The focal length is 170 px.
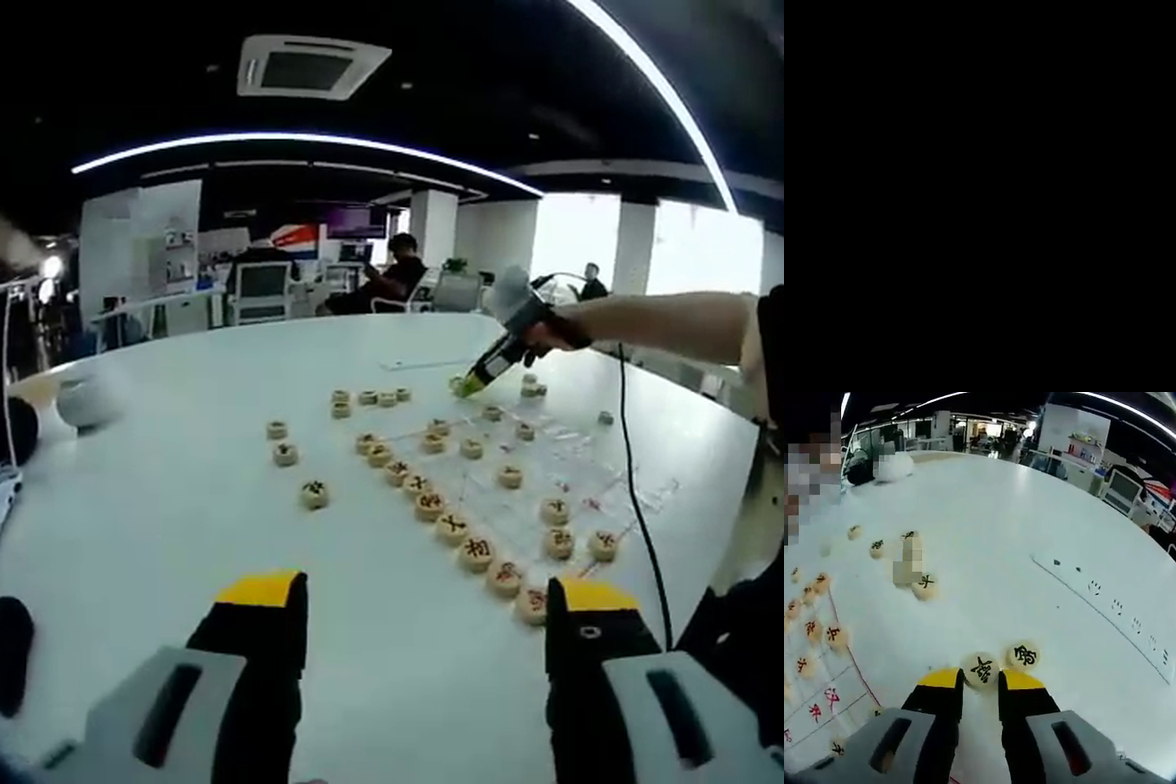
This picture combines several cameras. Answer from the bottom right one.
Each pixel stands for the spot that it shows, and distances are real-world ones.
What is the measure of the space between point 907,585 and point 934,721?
143mm

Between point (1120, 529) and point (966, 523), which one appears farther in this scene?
point (1120, 529)

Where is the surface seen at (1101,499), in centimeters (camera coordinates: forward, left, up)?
(162.8, -159.1, 116.9)

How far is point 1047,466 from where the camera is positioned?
2.81 m

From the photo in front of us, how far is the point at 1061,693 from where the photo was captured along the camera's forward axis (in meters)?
0.11

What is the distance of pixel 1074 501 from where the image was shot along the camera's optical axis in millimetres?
390

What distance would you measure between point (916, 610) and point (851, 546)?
0.559 feet

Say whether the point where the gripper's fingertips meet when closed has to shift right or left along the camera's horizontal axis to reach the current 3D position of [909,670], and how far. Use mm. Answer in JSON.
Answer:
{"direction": "left", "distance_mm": 67}

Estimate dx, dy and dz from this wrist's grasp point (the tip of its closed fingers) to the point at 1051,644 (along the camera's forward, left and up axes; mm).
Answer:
(12, -52, 5)

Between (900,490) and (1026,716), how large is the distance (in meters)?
0.47

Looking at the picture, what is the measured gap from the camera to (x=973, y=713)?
0.331 feet

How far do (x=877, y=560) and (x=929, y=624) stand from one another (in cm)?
11.7

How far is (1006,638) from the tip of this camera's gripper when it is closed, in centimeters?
2.2

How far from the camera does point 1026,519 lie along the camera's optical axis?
273 millimetres

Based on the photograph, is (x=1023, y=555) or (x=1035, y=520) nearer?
(x=1023, y=555)

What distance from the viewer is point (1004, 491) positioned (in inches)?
14.17

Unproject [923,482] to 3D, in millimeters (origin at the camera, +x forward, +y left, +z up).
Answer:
(385, 153, 286)

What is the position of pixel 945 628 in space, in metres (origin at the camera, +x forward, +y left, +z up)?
(0.143, 0.030, -0.035)

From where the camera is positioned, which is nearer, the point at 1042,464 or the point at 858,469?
the point at 858,469

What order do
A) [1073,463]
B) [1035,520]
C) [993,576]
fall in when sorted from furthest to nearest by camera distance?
[1073,463] → [1035,520] → [993,576]

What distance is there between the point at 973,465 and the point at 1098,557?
56.4 centimetres

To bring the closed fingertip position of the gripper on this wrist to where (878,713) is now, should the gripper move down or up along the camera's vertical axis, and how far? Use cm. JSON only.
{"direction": "down", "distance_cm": 3.7}

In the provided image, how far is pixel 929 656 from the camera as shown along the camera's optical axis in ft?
0.41

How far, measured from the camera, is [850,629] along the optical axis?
13.0 centimetres

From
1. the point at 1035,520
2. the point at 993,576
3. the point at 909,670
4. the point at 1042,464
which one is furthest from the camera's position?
the point at 1042,464

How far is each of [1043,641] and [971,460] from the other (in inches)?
31.92

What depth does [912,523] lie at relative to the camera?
245mm
